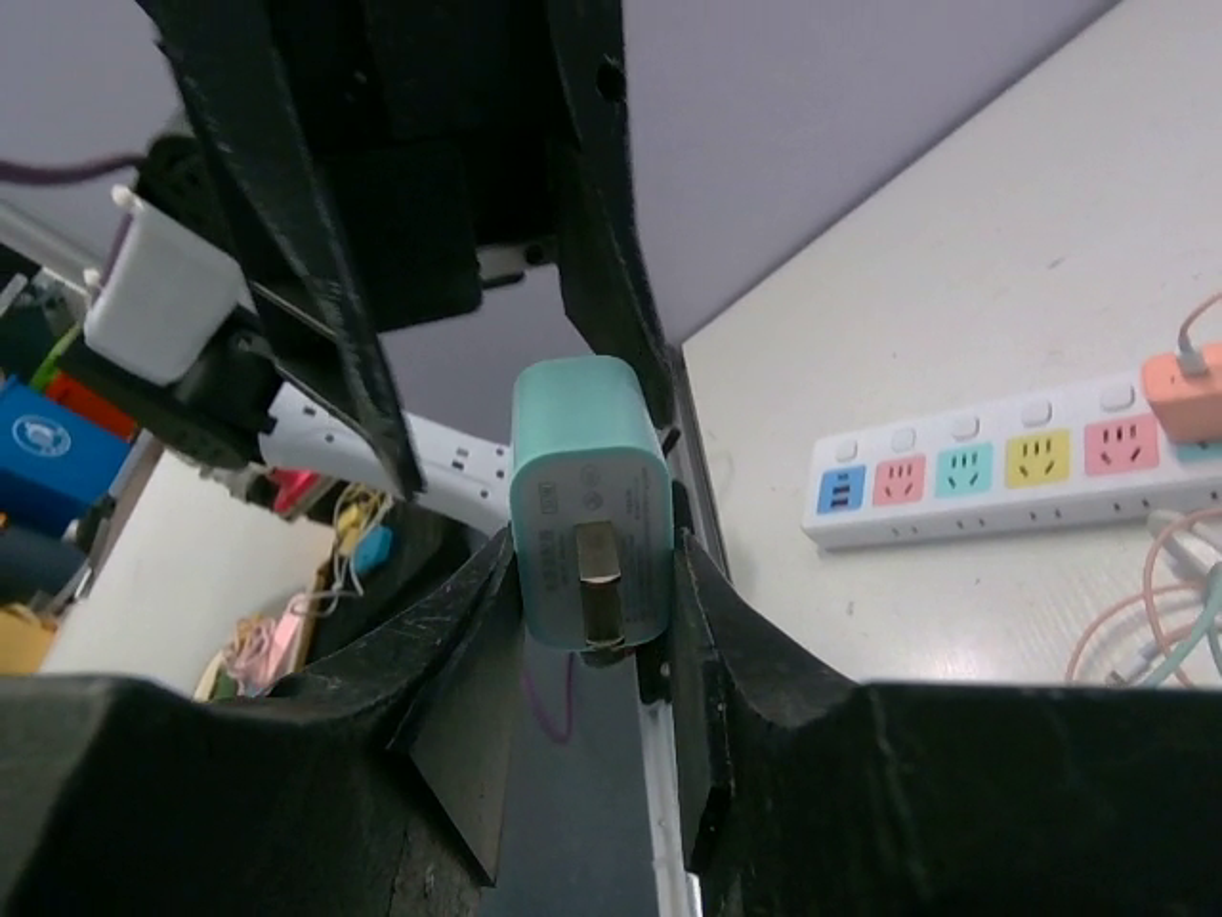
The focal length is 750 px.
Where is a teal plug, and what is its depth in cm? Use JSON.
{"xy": [589, 478], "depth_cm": 12.3}
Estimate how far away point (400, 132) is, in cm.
17.9
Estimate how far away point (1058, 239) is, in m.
0.531
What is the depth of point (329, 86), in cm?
16.6
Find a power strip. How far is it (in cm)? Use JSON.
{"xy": [1012, 469], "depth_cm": 43.0}
